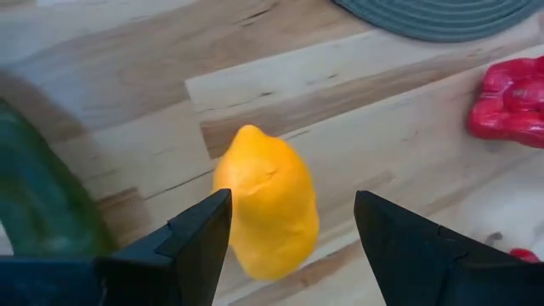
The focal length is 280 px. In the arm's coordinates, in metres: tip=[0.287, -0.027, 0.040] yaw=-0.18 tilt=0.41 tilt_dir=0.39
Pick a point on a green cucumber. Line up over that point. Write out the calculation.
Green cucumber: at (34, 212)
Spot straight below the gripper: (286, 195)
Offset right in the picture: about -0.099 m
Offset up in the picture: about -0.003 m
Picture right, in the arm's axes = (cos(yaw), sin(yaw)) = (cos(-0.18), sin(-0.18)) = (0.984, -0.179)
Picture up, in the arm's axes = (-sin(yaw), cos(yaw)) = (0.179, 0.984)
Move = offset right * picture right + offset up * picture up = -0.099 * (0.984, -0.179) + (-0.003) * (0.179, 0.984) = (-0.098, 0.015) m
Goal = tip + move = (0.287, -0.027) + (-0.098, 0.015) = (0.189, -0.012) m
Length of the move = sqrt((-0.098)^2 + 0.015^2) = 0.099 m
Lined up already (within 0.02 m)? 0.099 >= 0.02, so no
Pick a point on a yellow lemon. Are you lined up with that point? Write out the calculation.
Yellow lemon: at (265, 204)
Spot straight below the gripper: (286, 195)
Offset right in the picture: about -0.009 m
Offset up in the picture: about -0.004 m
Picture right, in the arm's axes = (cos(yaw), sin(yaw)) = (cos(-0.18), sin(-0.18)) = (0.984, -0.179)
Picture up, in the arm's axes = (-sin(yaw), cos(yaw)) = (0.179, 0.984)
Move = offset right * picture right + offset up * picture up = -0.009 * (0.984, -0.179) + (-0.004) * (0.179, 0.984) = (-0.010, -0.002) m
Goal = tip + move = (0.287, -0.027) + (-0.010, -0.002) = (0.277, -0.029) m
Length of the move = sqrt((-0.010)^2 + (-0.002)^2) = 0.010 m
Lined up (within 0.02 m)? 0.010 < 0.02, so yes
